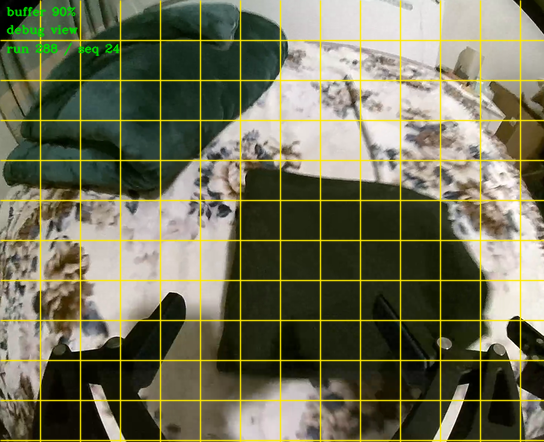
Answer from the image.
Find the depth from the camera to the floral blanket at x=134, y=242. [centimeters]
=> About 27.0cm
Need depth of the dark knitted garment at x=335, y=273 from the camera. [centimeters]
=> About 22.1cm
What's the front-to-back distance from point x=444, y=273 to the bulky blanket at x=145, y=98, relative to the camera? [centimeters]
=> About 6.1cm
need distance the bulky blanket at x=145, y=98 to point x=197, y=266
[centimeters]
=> About 24.5cm
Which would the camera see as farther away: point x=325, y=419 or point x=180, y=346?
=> Point x=180, y=346
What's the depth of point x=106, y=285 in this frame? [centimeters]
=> About 23.6cm
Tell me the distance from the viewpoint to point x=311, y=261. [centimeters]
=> About 23.1cm
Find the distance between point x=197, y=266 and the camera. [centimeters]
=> About 25.3cm
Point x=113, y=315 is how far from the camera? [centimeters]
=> About 21.6cm
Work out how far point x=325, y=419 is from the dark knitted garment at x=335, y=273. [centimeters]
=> About 15.9cm
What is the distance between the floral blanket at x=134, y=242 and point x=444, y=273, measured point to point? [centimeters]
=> About 38.4cm
